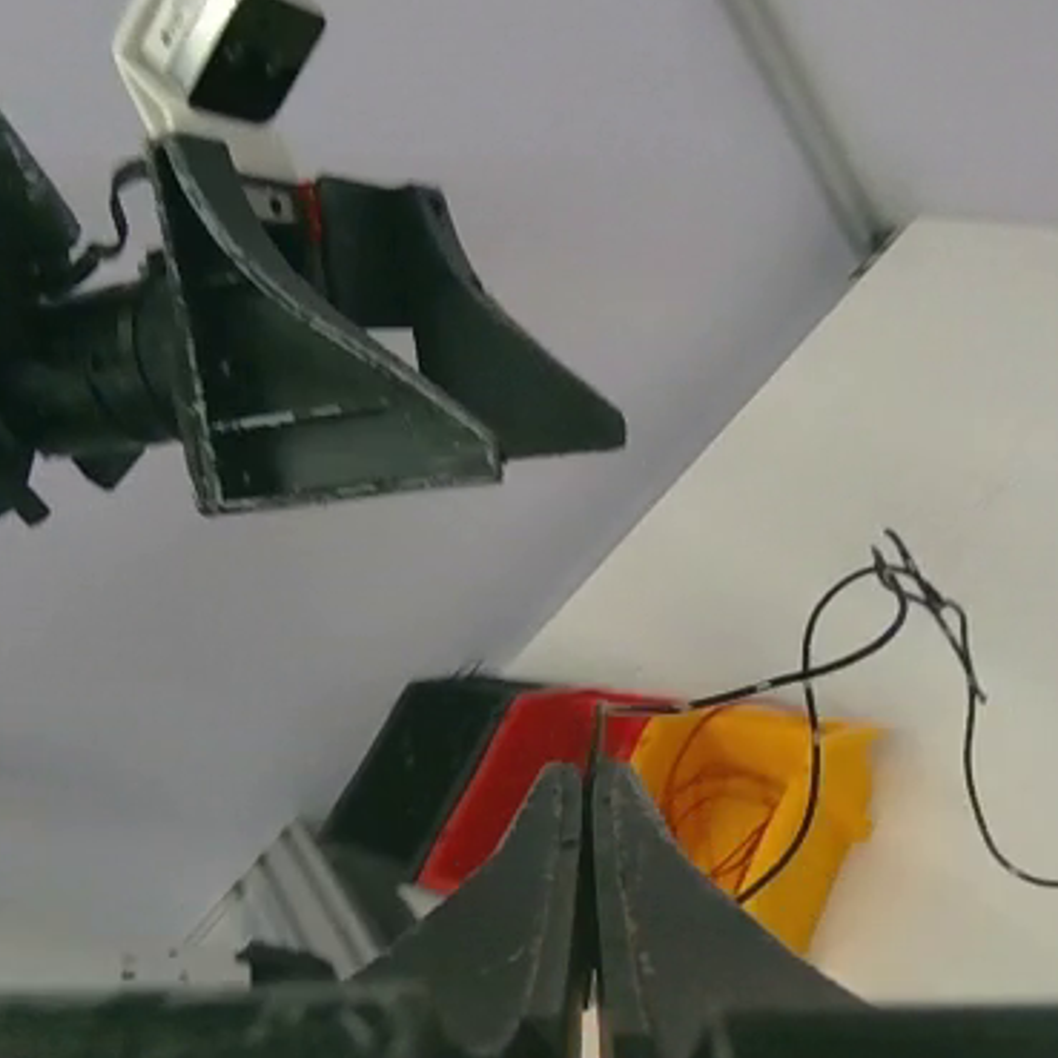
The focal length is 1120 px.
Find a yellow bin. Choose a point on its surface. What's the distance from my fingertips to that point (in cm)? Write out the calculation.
Where the fingertips would meet: pixel (589, 784), depth ≈ 14.9 cm
Yellow bin: pixel (721, 772), depth ≈ 67.8 cm
Ahead = object depth - fingertip depth = 67.8 - 14.9 = 52.9 cm
Right of the fingertips ≈ 7.5 cm
Down from the fingertips ≈ 5.5 cm
Distance = √(ahead² + right² + down²) = √(52.9² + 7.5² + 5.5²) = 53.7 cm
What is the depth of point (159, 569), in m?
0.815
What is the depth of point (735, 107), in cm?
90.5
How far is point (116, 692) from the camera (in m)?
0.835
